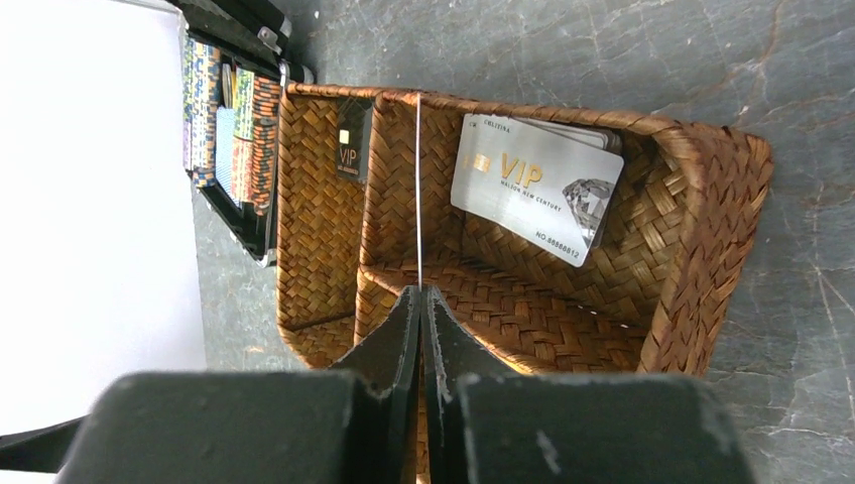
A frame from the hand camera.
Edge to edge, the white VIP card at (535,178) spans 5.3cm.
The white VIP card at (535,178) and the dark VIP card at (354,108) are 13.6cm apart.
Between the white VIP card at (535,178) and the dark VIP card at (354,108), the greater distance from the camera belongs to the dark VIP card.
